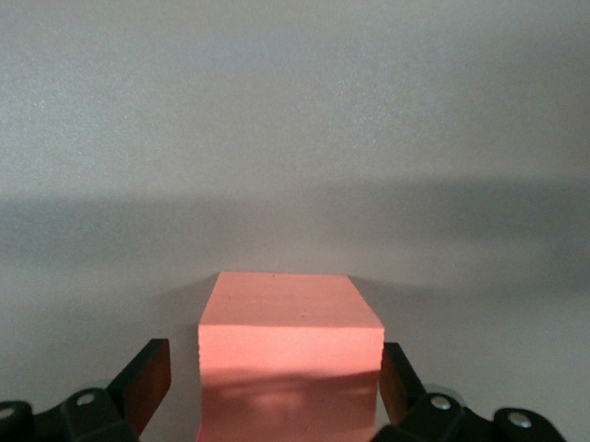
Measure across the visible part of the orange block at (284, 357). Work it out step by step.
Physical size ≈ 6.1 cm
Opposite edges: (199, 357), (381, 357)
Size in pixels = 381 - 199 = 182 px
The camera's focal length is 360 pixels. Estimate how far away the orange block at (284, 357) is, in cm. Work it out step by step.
Depth = focal length · physical size / size in pixels = 360 · 6.1 / 182 = 12.1 cm
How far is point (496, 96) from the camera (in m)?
0.17
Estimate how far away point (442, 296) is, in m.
0.18
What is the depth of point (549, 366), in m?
0.19
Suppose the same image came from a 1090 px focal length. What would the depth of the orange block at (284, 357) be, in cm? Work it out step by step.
Depth = focal length · physical size / size in pixels = 1090 · 6.1 / 182 = 36.5 cm
